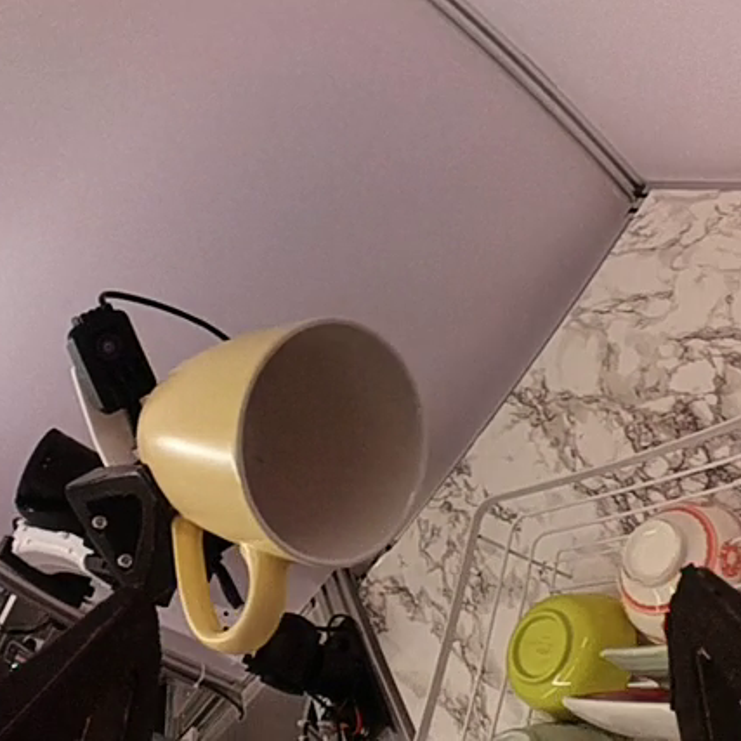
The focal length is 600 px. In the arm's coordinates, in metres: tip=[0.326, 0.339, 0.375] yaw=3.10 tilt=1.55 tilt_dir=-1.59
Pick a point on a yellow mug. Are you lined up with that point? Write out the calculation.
Yellow mug: at (281, 441)
Going straight down, the gripper lands: right of the image
Offset right in the image ≈ -0.066 m
Offset up in the image ≈ 0.108 m
Image right, in the arm's axes = (cos(yaw), sin(yaw)) = (cos(3.10), sin(3.10)) = (-0.999, 0.042)
Image up, in the arm's axes = (-sin(yaw), cos(yaw)) = (-0.042, -0.999)
Move = offset right × image right + offset up × image up = -0.066 × (-0.999, 0.042) + 0.108 × (-0.042, -0.999) = (0.061, -0.111) m
New position = tip + move = (0.326, 0.339) + (0.061, -0.111) = (0.387, 0.228) m
Length of the move = √(0.061² + (-0.111)²) = 0.127 m
Lined up (within 0.02 m)? 0.127 ≥ 0.02, so no
